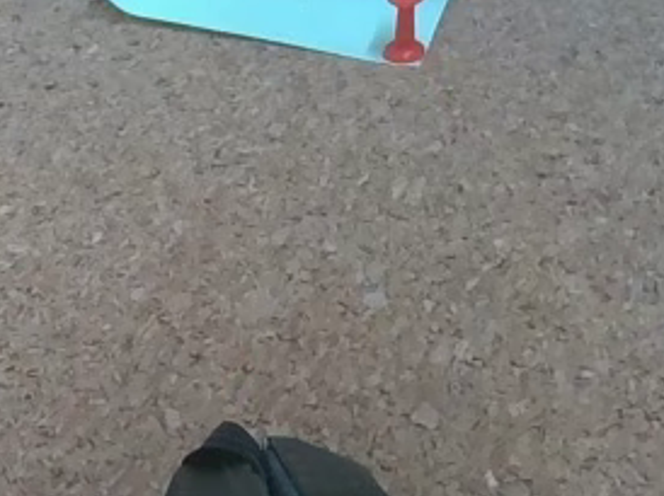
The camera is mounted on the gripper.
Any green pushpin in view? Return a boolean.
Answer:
False
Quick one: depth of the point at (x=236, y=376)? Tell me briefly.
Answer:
Roughly 11.9 centimetres.
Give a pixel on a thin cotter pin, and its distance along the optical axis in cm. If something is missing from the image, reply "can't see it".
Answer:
can't see it
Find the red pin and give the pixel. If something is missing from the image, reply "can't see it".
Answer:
(x=405, y=25)
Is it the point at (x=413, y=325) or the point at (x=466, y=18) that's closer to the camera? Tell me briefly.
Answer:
It's the point at (x=413, y=325).
